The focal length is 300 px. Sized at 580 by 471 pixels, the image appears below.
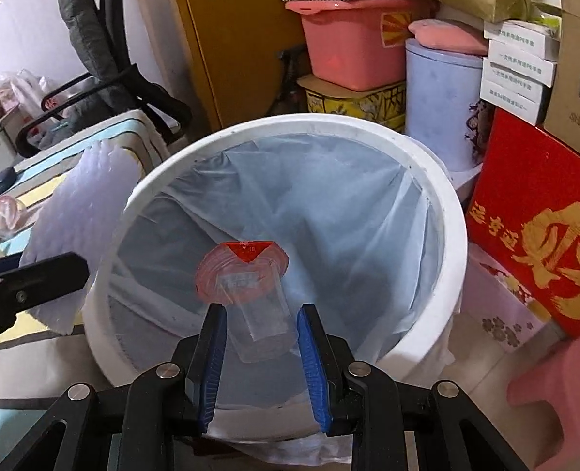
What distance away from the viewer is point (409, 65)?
1.631ft

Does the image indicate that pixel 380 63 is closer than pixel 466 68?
No

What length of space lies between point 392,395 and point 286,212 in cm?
23.9

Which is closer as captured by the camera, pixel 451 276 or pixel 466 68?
pixel 451 276

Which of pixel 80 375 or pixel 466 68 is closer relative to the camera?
pixel 80 375

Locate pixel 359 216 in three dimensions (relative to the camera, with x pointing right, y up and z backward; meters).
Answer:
(0.058, 0.016, -0.243)

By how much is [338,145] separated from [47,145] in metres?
0.760

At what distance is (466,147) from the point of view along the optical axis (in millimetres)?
519

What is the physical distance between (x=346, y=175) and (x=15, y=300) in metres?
0.239

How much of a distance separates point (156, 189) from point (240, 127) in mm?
93

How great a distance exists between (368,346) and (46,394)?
23.8 cm

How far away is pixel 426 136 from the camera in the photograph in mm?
558

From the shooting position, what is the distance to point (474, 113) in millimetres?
461

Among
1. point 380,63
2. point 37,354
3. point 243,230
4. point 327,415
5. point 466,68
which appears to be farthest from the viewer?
point 380,63

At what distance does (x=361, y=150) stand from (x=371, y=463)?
21.2 cm

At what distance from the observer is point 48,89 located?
79.7 centimetres

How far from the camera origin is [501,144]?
0.420m

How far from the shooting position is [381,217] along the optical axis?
0.733ft

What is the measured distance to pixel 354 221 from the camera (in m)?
0.250

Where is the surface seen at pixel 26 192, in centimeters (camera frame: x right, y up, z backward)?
(-37.9, 6.6, -30.2)

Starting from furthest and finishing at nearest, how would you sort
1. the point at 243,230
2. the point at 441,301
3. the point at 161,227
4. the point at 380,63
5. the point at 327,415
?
1. the point at 380,63
2. the point at 243,230
3. the point at 161,227
4. the point at 441,301
5. the point at 327,415

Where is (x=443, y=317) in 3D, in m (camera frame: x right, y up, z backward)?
(0.064, -0.033, -0.107)

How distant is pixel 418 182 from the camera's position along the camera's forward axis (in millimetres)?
178
